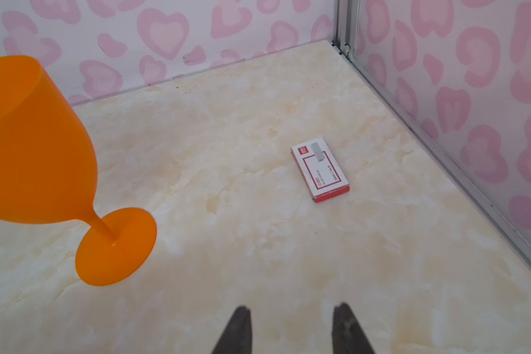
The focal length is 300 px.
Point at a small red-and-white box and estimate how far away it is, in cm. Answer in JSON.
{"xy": [328, 183], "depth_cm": 30.3}
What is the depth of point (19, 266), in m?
0.28
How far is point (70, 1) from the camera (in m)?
0.39
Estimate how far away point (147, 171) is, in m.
0.35
